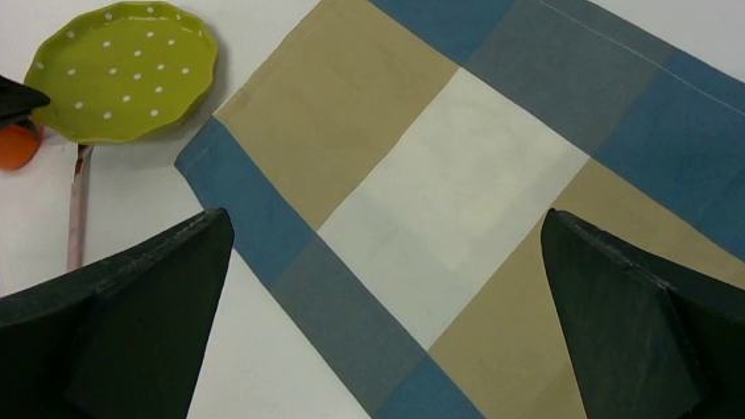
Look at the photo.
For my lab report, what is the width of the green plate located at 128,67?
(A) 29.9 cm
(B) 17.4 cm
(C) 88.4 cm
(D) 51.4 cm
B
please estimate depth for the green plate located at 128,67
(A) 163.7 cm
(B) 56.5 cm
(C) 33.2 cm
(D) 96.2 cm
B
